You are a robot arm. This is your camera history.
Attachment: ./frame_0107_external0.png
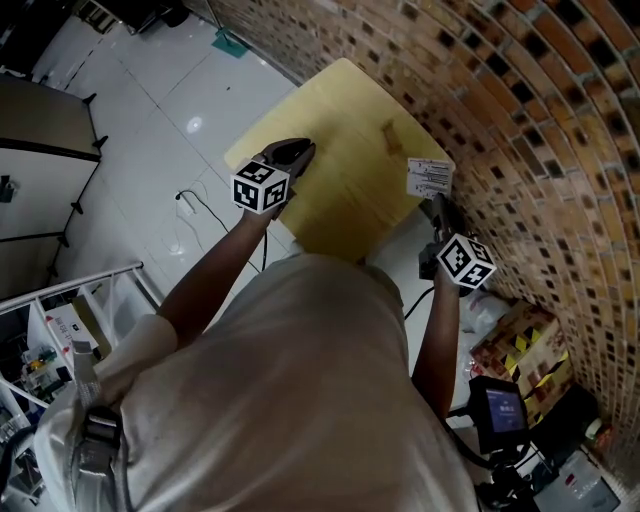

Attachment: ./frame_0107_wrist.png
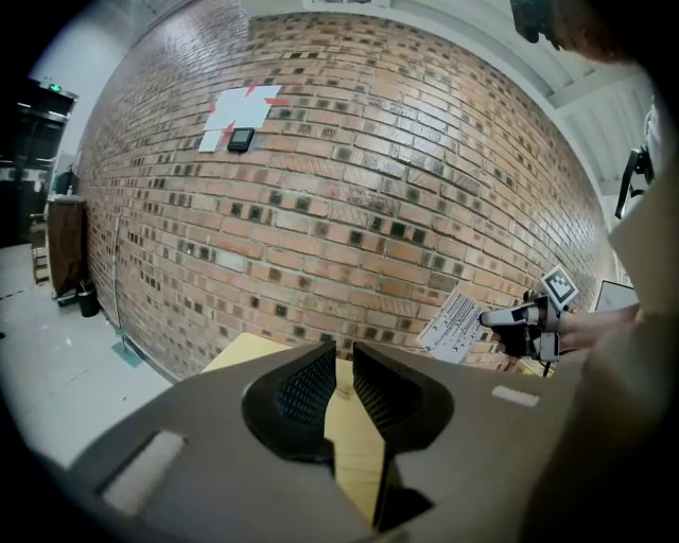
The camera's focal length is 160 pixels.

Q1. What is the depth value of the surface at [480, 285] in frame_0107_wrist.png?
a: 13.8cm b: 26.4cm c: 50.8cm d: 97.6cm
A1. c

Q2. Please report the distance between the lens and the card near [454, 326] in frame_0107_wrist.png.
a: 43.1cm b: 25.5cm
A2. b

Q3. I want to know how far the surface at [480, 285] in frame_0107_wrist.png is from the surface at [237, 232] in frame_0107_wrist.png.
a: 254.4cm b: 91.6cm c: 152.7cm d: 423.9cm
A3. b

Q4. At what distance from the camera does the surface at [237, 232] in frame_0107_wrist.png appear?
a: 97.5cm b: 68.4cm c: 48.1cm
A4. c

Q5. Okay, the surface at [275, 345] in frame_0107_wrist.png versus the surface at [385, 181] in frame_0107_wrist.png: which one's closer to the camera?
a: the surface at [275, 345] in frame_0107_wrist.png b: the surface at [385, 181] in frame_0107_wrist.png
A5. b

